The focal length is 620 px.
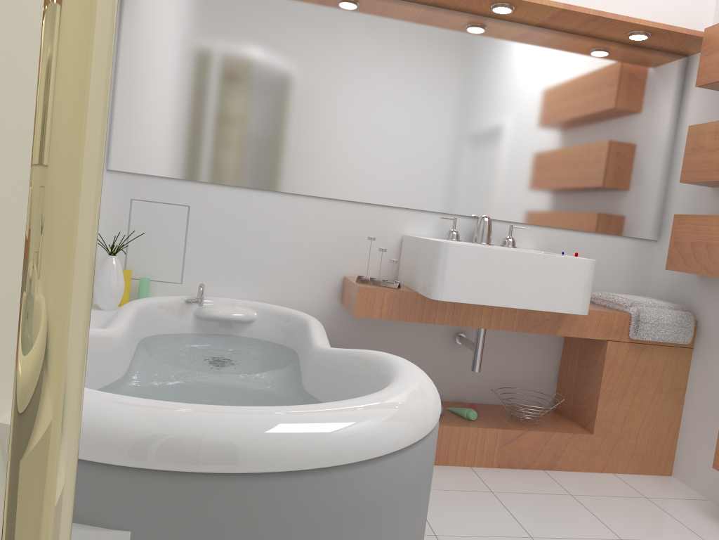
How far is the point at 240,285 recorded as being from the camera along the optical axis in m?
2.71

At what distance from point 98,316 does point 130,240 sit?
40 cm

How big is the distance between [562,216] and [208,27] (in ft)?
5.86

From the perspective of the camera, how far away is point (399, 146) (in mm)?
2763

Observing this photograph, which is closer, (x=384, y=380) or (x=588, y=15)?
(x=384, y=380)

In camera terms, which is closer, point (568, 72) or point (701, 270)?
point (701, 270)

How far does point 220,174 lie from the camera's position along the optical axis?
8.64 ft

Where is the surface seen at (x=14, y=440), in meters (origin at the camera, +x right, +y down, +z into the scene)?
(-0.10, 0.05, 0.17)

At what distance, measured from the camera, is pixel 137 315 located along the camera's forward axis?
2.20 meters

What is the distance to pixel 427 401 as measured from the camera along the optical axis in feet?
4.00

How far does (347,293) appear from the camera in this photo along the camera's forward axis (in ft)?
8.69

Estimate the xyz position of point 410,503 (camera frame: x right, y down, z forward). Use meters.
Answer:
(0.09, 0.43, 1.14)

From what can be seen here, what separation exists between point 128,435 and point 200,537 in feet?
0.60

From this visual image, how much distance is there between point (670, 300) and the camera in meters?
2.92

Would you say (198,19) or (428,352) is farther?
(428,352)

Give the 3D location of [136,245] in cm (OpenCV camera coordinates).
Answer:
(-93, -10, 261)

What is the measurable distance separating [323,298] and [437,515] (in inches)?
41.6

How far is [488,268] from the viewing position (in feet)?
7.63

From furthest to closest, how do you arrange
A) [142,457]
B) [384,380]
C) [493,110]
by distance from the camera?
1. [493,110]
2. [384,380]
3. [142,457]

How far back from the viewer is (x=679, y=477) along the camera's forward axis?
274cm

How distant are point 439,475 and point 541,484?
1.39 feet

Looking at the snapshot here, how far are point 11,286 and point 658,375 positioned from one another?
2940 mm

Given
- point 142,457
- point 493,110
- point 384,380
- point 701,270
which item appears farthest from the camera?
point 493,110
